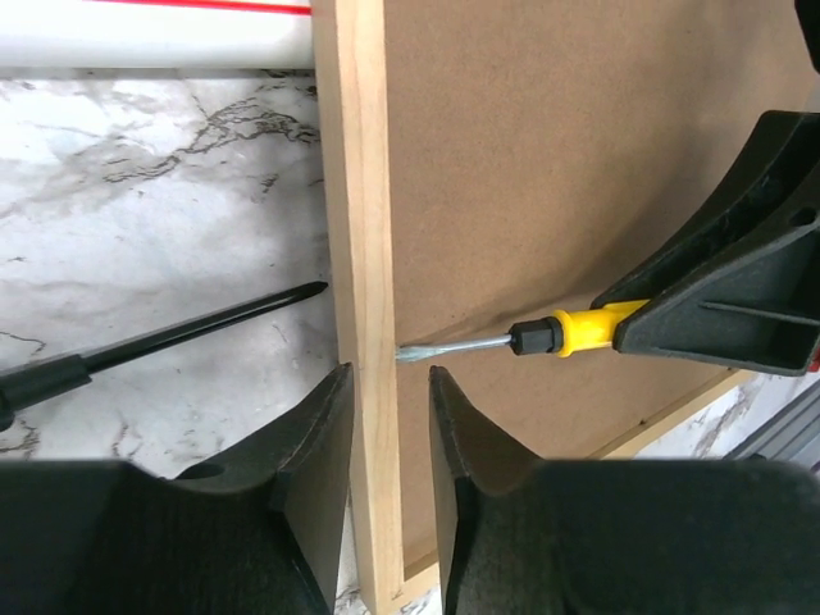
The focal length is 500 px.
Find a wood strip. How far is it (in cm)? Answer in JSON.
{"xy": [349, 26], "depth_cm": 13.4}
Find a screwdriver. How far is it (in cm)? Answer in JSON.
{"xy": [561, 333], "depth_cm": 19.7}
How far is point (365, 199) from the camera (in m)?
0.151
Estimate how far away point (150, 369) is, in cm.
16.2
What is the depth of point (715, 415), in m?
0.431
